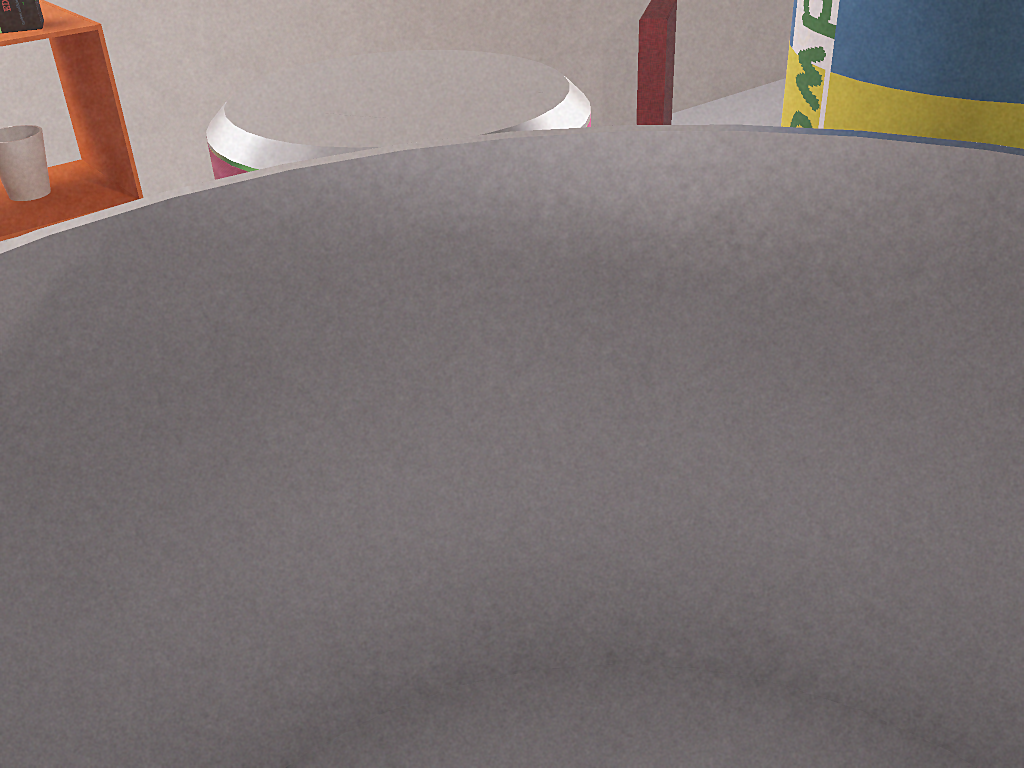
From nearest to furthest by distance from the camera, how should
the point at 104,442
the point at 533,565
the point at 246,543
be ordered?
the point at 104,442 < the point at 246,543 < the point at 533,565

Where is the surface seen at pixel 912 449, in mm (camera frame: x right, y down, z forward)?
(66, 11, 165)

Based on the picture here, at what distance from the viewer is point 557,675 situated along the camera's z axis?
20.5 cm

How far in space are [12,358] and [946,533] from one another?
5.68 inches

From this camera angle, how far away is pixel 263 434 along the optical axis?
15.8cm

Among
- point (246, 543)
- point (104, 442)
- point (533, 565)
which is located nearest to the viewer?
point (104, 442)

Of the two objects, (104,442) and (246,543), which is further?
(246,543)

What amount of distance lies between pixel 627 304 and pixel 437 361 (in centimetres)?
3.3

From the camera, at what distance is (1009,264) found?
14.3cm

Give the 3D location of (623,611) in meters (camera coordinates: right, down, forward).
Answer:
(0.022, 0.045, 0.200)

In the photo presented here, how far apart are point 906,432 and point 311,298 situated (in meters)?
0.098

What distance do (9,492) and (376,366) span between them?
0.057 m

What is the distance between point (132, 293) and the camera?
136 mm

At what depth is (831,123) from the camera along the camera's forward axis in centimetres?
17.4

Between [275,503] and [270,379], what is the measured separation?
0.074 ft

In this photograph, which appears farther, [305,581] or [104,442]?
[305,581]

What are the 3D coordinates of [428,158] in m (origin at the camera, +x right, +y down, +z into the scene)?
(-0.012, -0.034, 0.150)

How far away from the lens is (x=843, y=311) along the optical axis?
159 millimetres

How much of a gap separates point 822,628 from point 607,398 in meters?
0.062

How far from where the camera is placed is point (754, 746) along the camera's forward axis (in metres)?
0.189

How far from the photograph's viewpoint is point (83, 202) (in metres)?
1.271

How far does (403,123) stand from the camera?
0.176 m

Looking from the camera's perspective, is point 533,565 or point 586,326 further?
point 533,565
